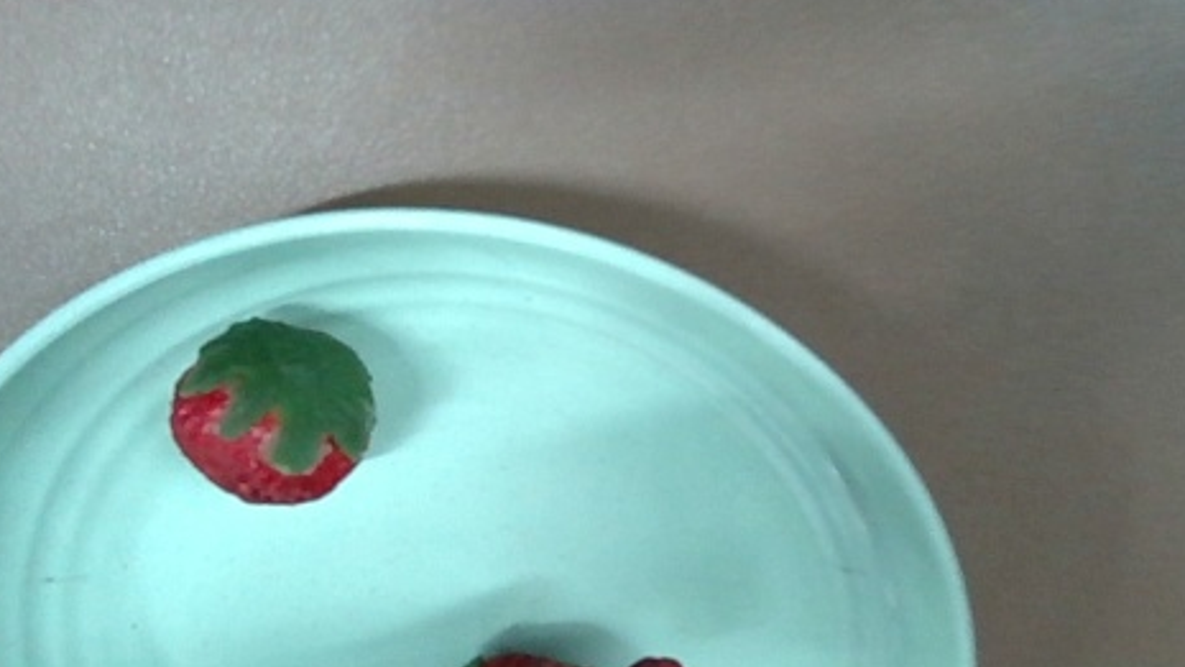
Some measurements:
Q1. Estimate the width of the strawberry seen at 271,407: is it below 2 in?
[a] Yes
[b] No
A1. [a]

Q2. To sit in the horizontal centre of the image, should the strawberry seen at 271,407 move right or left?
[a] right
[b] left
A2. [a]

